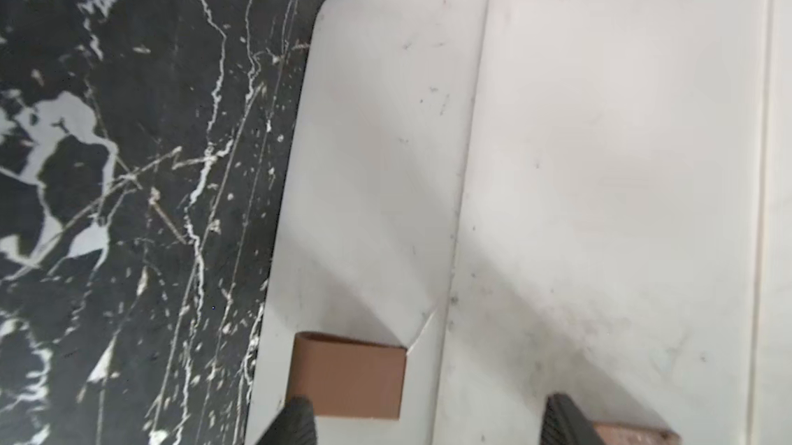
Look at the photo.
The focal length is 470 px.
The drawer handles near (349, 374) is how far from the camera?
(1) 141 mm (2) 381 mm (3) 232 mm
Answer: 1
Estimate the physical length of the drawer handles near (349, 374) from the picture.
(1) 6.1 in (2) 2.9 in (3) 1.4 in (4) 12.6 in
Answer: 3
